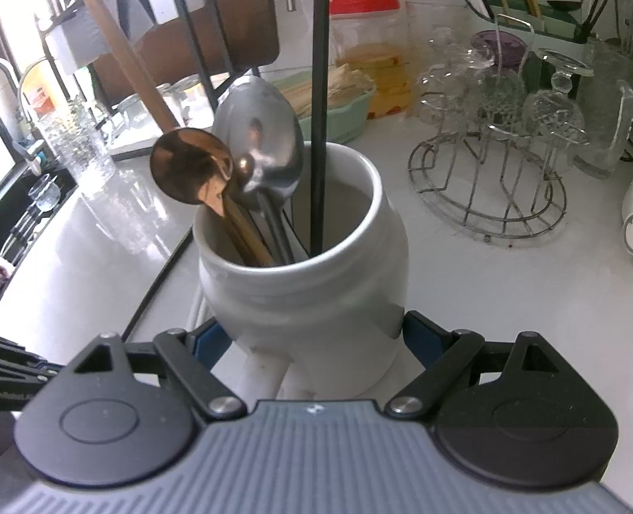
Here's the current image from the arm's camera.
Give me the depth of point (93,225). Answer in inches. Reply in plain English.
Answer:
Approximately 13.7 in.
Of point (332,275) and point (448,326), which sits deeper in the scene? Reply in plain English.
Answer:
The more distant is point (448,326).
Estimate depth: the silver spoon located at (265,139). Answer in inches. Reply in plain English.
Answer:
Looks like 3.4 in.
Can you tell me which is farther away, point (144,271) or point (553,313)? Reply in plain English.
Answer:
The more distant is point (144,271).
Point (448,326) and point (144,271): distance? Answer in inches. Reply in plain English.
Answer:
Roughly 10.8 in.
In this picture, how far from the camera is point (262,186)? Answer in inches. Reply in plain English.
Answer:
Somewhere near 3.5 in.
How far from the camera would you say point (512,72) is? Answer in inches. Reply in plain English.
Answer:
7.7 in.
